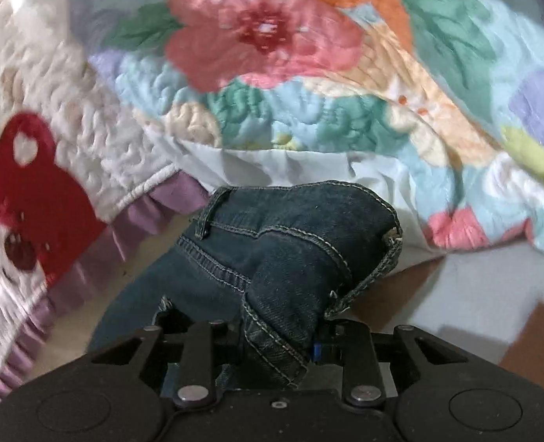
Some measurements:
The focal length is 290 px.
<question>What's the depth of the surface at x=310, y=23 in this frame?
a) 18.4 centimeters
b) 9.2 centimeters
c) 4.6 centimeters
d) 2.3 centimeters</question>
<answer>a)</answer>
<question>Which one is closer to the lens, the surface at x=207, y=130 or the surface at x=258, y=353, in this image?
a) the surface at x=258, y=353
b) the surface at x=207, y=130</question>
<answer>a)</answer>
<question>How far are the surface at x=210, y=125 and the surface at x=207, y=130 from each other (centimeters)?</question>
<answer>0.5 centimeters</answer>
